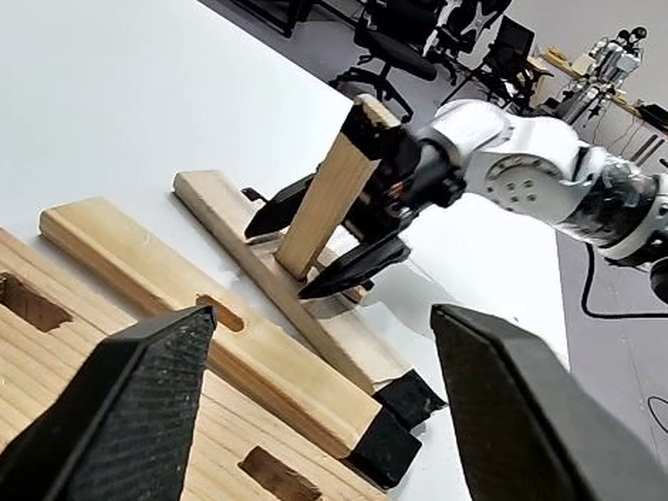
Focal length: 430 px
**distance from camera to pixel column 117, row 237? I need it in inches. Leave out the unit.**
9.0

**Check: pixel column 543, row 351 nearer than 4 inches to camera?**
Yes

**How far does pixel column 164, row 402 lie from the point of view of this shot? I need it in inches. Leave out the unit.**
2.8

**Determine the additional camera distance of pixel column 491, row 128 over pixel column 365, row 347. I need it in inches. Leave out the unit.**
1.9

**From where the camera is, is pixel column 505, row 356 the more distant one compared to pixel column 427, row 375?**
No

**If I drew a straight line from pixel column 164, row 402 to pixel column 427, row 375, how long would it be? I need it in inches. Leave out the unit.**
10.1

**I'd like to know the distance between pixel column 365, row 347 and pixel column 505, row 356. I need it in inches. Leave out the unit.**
8.3

